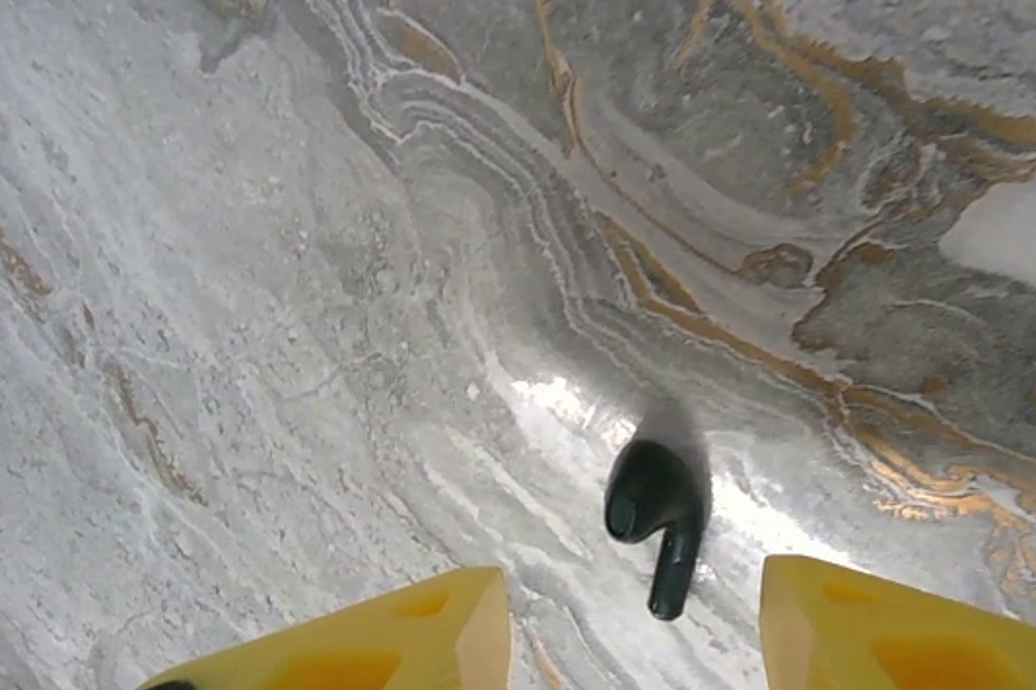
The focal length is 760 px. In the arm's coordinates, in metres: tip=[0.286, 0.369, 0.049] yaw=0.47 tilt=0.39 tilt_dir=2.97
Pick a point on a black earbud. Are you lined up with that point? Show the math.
Black earbud: pixel (654, 492)
Going straight down, the gripper lands at: (681, 508)
Error right in the picture ≈ -0.004 m
Error up in the picture ≈ 0.003 m
Picture right, in the arm's axes = (cos(yaw), sin(yaw)) = (cos(0.47), sin(0.47)) = (0.892, 0.453)
Picture up, in the arm's axes = (-sin(yaw), cos(yaw)) = (-0.453, 0.892)
Move = error right × picture right + error up × picture up = -0.004 × (0.892, 0.453) + 0.003 × (-0.453, 0.892) = (-0.005, 0.001) m
New position = tip + move = (0.286, 0.369) + (-0.005, 0.001) = (0.281, 0.370) m
Length of the move = √((-0.005)² + 0.001²) = 0.005 m
Lined up (within 0.02 m)? 0.005 < 0.02, so yes
